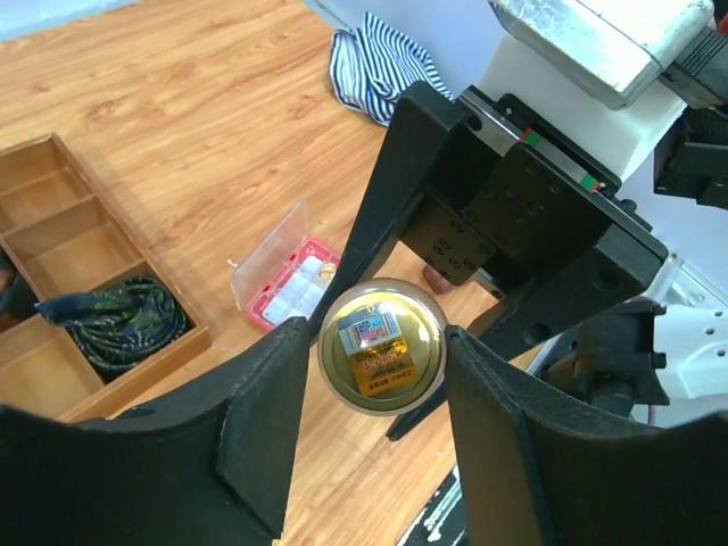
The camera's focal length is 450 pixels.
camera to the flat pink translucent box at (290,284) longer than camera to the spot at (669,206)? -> no
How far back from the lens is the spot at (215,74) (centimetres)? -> around 58.2cm
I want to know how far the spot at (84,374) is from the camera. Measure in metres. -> around 0.379m
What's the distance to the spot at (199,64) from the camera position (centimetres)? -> around 58.4cm
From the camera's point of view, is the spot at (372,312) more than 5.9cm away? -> yes
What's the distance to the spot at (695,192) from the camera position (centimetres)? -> around 19.4cm
